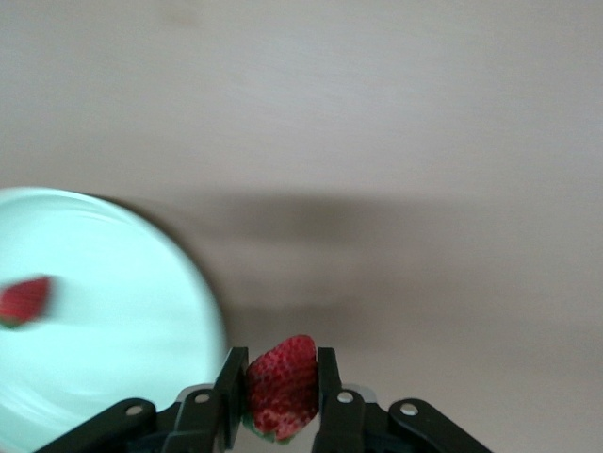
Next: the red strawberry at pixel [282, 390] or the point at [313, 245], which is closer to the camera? red strawberry at pixel [282, 390]
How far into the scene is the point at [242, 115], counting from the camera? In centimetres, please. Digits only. 22.5
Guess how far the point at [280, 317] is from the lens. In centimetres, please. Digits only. 25.4
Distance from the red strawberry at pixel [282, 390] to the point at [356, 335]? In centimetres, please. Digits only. 12.7
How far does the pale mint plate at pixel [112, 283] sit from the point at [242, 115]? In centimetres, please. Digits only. 14.4
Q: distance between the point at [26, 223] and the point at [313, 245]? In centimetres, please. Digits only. 18.8
